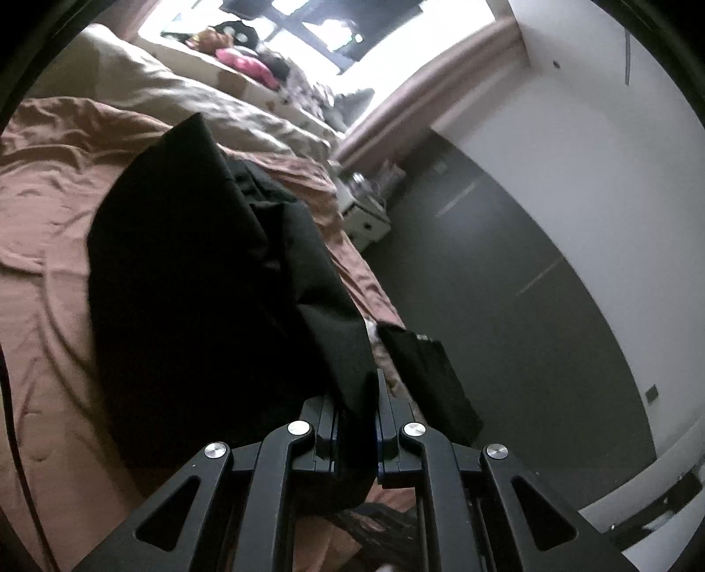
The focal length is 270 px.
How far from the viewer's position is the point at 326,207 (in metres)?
0.838

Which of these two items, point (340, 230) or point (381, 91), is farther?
point (381, 91)

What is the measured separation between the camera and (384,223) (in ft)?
5.492

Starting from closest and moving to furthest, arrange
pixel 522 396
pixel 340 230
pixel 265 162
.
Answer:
pixel 265 162 → pixel 340 230 → pixel 522 396

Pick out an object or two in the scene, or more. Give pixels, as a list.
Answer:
- brown bedsheet [40,211]
- beige duvet [176,93]
- large black garment [198,282]

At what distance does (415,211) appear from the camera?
5.522 ft

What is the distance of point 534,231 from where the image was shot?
1207mm

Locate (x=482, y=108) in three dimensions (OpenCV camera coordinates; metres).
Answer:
(0.922, -1.390, 1.385)

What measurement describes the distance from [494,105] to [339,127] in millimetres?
1142

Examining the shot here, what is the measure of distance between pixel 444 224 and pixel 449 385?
1.207 m

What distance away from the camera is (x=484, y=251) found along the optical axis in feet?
4.563

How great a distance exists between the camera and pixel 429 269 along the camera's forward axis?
1.593m

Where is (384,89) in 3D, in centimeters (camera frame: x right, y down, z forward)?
(22.4, -152.3, 146.7)

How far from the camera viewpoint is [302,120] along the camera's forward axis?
52.14 inches

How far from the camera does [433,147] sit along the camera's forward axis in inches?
64.19

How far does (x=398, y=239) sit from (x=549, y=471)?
1.723 m

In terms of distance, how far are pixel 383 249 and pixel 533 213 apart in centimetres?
100.6

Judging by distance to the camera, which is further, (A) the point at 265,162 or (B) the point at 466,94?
(B) the point at 466,94
